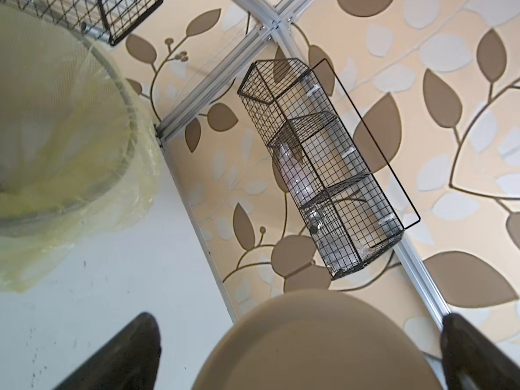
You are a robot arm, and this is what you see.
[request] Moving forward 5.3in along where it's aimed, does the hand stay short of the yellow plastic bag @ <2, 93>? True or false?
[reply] True
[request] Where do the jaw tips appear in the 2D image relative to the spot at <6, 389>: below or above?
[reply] In the 2D image, the jaw tips are above the spot at <6, 389>.
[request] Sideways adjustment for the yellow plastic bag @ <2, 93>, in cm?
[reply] 34.4cm left, more or less.
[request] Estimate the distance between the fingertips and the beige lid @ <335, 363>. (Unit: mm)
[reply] approx 19mm
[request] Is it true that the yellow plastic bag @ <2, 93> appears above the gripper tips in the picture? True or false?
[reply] True.
